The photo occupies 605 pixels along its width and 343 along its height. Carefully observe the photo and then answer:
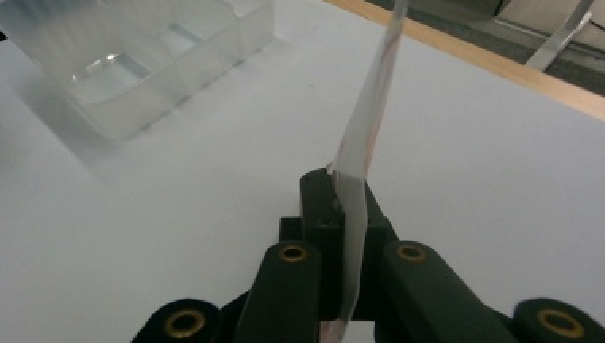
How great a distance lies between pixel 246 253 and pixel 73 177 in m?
0.175

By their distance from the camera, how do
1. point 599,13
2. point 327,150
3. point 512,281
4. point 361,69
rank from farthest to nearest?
point 599,13
point 361,69
point 327,150
point 512,281

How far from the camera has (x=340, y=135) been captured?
310 mm

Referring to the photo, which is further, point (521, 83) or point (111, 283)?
point (521, 83)

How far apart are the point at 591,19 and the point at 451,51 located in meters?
1.459

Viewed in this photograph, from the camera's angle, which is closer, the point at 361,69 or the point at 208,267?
the point at 208,267

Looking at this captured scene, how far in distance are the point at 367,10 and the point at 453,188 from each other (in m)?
0.296

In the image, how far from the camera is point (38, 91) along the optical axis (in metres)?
0.366

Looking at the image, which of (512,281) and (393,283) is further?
(512,281)

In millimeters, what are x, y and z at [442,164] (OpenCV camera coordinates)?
(116, -6, 287)

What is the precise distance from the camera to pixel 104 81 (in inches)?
14.55

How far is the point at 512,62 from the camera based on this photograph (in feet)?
1.262

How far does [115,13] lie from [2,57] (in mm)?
174

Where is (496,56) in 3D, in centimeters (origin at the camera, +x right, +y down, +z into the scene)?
(21.9, -13.0, 39.2)

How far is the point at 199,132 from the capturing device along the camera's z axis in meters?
0.320

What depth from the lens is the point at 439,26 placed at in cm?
145.6

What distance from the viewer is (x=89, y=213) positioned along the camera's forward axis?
274 millimetres

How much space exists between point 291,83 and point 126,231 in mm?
205

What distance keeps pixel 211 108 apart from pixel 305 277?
0.298m

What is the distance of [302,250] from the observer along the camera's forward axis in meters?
0.073

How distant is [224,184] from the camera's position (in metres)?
0.284

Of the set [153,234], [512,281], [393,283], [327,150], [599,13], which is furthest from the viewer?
[599,13]

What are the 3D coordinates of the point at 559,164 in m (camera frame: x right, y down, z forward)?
(0.210, -0.006, 0.281)
